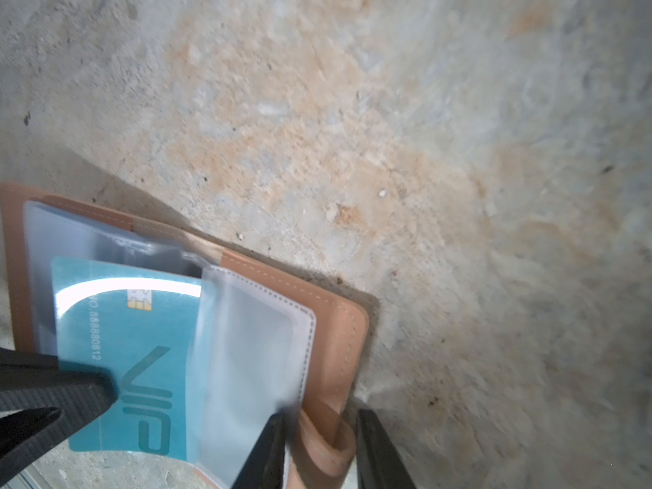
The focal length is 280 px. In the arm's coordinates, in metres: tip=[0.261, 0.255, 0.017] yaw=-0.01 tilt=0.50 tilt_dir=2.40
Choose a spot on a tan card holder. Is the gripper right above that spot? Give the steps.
Tan card holder: at (336, 345)
Going straight down, the gripper lands at: (324, 423)
Error right in the image ≈ 0.004 m
Error up in the image ≈ 0.026 m
Image right, in the arm's axes = (cos(yaw), sin(yaw)) = (cos(-0.01), sin(-0.01)) = (1.000, -0.010)
Image up, in the arm's axes = (-sin(yaw), cos(yaw)) = (0.010, 1.000)
Move = error right · image right + error up · image up = 0.004 · (1.000, -0.010) + 0.026 · (0.010, 1.000) = (0.004, 0.026) m
Target = tip + move = (0.261, 0.255) + (0.004, 0.026) = (0.265, 0.281) m
Length of the move = √(0.004² + 0.026²) = 0.026 m
Lined up (within 0.02 m)? 0.026 ≥ 0.02, so no
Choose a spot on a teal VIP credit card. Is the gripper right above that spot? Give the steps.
Teal VIP credit card: at (139, 362)
Going straight down, the gripper lands at: (324, 423)
Error right in the image ≈ -0.076 m
Error up in the image ≈ 0.010 m
Image right, in the arm's axes = (cos(yaw), sin(yaw)) = (cos(-0.01), sin(-0.01)) = (1.000, -0.010)
Image up, in the arm's axes = (-sin(yaw), cos(yaw)) = (0.010, 1.000)
Move = error right · image right + error up · image up = -0.076 · (1.000, -0.010) + 0.010 · (0.010, 1.000) = (-0.076, 0.011) m
Target = tip + move = (0.261, 0.255) + (-0.076, 0.011) = (0.185, 0.266) m
Length of the move = √((-0.076)² + 0.011²) = 0.077 m
Lined up (within 0.02 m)? 0.077 ≥ 0.02, so no
